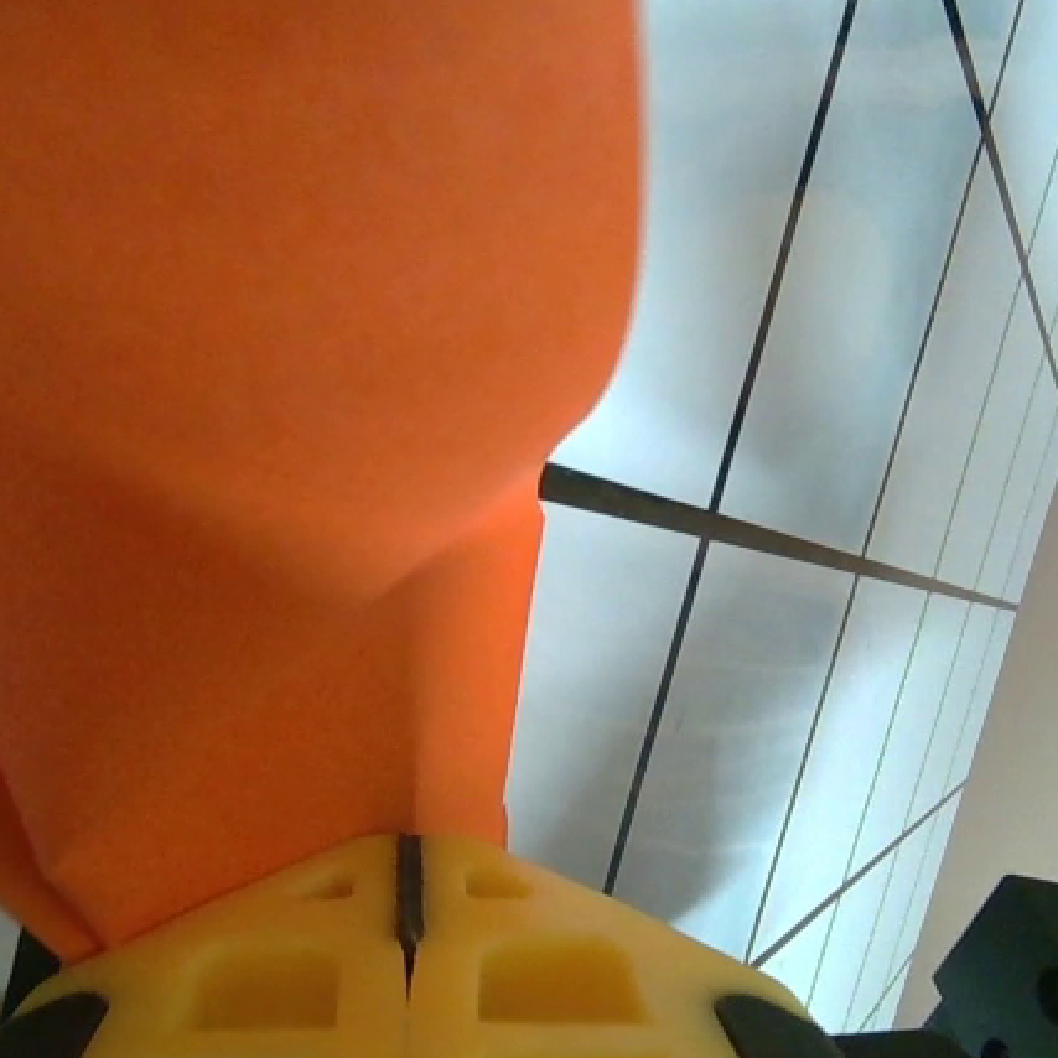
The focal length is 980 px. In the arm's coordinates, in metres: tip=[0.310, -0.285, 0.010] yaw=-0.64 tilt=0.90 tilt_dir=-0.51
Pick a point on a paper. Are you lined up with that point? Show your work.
Paper: at (152, 372)
Spot straight below the gripper: (378, 866)
Error right in the image ≈ -0.023 m
Error up in the image ≈ 0.053 m
Image right, in the arm's axes = (cos(yaw), sin(yaw)) = (cos(-0.64), sin(-0.64)) = (0.802, -0.597)
Image up, in the arm's axes = (-sin(yaw), cos(yaw)) = (0.597, 0.802)
Move = error right × image right + error up × image up = -0.023 × (0.802, -0.597) + 0.053 × (0.597, 0.802) = (0.013, 0.056) m
Target = tip + move = (0.310, -0.285) + (0.013, 0.056) = (0.323, -0.229) m
Length of the move = √(0.013² + 0.056²) = 0.057 m
Lined up (within 0.02 m)? 0.057 ≥ 0.02, so no
